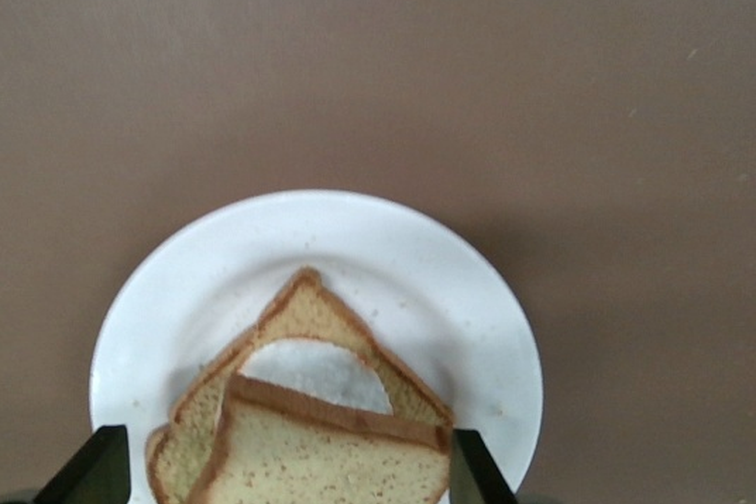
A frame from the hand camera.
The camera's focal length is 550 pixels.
Counting only the direction the gripper points, the white plate at pixel (468, 312) is ahead of the jaw tips by 11 centimeters.
The left/right displacement of the white plate at pixel (468, 312) relative to the tool tip is 8 centimeters right.
